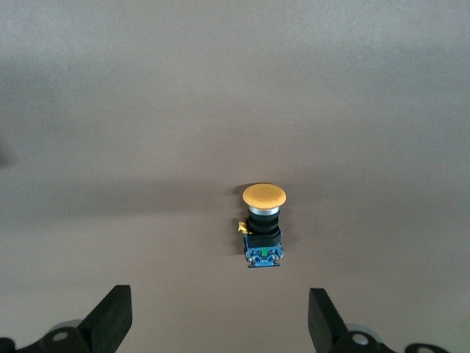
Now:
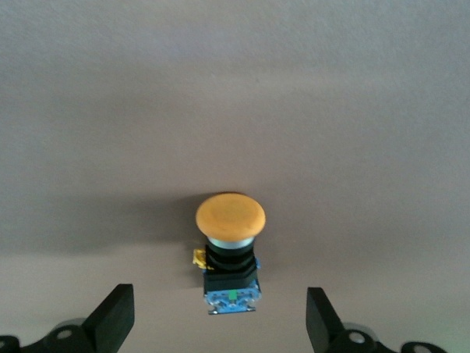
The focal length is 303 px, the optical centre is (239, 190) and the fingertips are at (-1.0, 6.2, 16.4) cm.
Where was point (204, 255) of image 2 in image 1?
[246, 225]
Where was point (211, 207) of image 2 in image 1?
[252, 190]
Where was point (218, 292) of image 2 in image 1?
[255, 249]
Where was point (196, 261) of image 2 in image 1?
[241, 228]
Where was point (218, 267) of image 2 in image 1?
[255, 230]
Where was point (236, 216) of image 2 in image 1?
[268, 194]
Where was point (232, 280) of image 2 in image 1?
[264, 240]
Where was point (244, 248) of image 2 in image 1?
[272, 215]
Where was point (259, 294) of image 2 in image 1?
[282, 252]
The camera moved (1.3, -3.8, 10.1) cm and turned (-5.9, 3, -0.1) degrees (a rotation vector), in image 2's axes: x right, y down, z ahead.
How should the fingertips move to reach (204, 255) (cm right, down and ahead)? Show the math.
Match in image 1: (246, 225)
Lens distortion: small
Without the rotation = (246, 225) rotated by (5.9, -3, 0.1) degrees = (230, 194)
Disparity in y = 194 - 255 = -61 px
Pixels from centre = 194 - 190 = 4 px
Depth = (focal length × move down - pixels from centre × move ahead) / disparity = (303 × (-3.8) - 4 × 10.1) / (-61) = (-1151.4 - 40.4) / (-61) = -1191.8 / (-61) = 19.5 cm
Right of the camera = (x - centre x) × depth / focal length = (204 - 239) × 19.5 / 303 = -2.3 cm
Down from the camera = (y - centre y) × depth / focal length = (255 - 190) × 19.5 / 303 = 4.2 cm
From the fingertips = (right, down, depth) - fingertips = (-2.3, 4.2, 19.5) - (-1.0, 6.2, 16.4) = (-1.3, -2.0, 3.1) cm
Would closing now pinch that exact spot? no
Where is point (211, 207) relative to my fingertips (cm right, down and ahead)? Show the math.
Match in image 1: (252, 190)
Lens distortion: small
Without the rotation = (252, 190) rotated by (5.9, -3, 0.1) degrees = (236, 159)
Disparity in y = 159 - 207 = -48 px
Pixels from centre = 159 - 190 = -31 px
Depth = (focal length × move down - pixels from centre × move ahead) / disparity = (303 × (-3.8) - (-31) × 10.1) / (-48) = (-1151.4 - (-313.1)) / (-48) = -838.3 / (-48) = 17.5 cm
Right of the camera = (x - centre x) × depth / focal length = (211 - 239) × 17.5 / 303 = -1.6 cm
Down from the camera = (y - centre y) × depth / focal length = (207 - 190) × 17.5 / 303 = 1.0 cm
From the fingertips = (right, down, depth) - fingertips = (-1.6, 1.0, 17.5) - (-1.0, 6.2, 16.4) = (-0.6, -5.2, 1.1) cm
Would closing now pinch that exact spot? no
